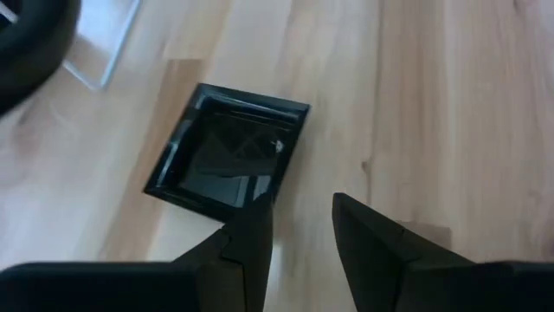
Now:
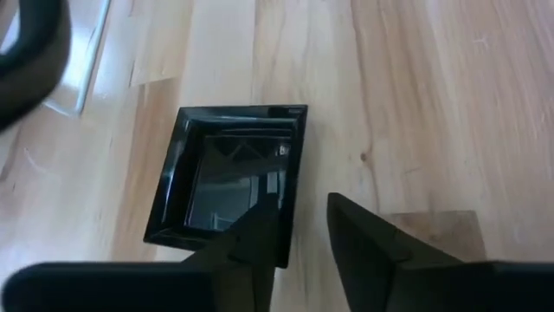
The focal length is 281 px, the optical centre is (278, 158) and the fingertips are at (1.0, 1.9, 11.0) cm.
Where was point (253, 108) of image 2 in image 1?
[264, 98]
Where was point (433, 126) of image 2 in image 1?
[430, 149]
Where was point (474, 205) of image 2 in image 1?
[451, 223]
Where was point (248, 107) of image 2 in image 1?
[261, 97]
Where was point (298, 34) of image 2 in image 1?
[326, 40]
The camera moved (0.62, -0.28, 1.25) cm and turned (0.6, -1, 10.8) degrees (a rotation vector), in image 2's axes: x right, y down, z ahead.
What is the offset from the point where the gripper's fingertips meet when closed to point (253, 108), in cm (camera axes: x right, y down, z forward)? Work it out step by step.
Same point in image 1: (264, 98)
Lens distortion: small
Corrected for the turn = (264, 98) rotated by (-0.6, 1, -10.8) degrees = (258, 104)
Shift in x = 258 - 253 = 5 px, too small to triangulate
Depth by eye ≈ 12.2 cm
Right of the camera = (x - centre x) * depth / focal length = (253 - 278) * 12.2 / 281 = -1.1 cm
Down from the camera = (y - centre y) * depth / focal length = (108 - 158) * 12.2 / 281 = -2.2 cm
From the fingertips = (right, down, depth) - fingertips = (-1.1, -2.2, 12.2) - (1.0, 1.9, 11.0) = (-2.1, -4.1, 1.2) cm
Between the fingers? no
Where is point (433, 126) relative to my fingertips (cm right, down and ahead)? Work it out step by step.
Same point in image 1: (430, 149)
Lens distortion: small
Corrected for the turn = (430, 149) rotated by (-0.6, 1, -10.8) degrees = (432, 123)
Shift in y = 123 - 126 = -3 px, too small to triangulate
Depth by eye ≈ 11.2 cm
Right of the camera = (x - centre x) * depth / focal length = (433 - 278) * 11.2 / 281 = 6.2 cm
Down from the camera = (y - centre y) * depth / focal length = (126 - 158) * 11.2 / 281 = -1.3 cm
From the fingertips = (right, down, depth) - fingertips = (6.2, -1.3, 11.2) - (1.0, 1.9, 11.0) = (5.2, -3.2, 0.2) cm
Between the fingers? no
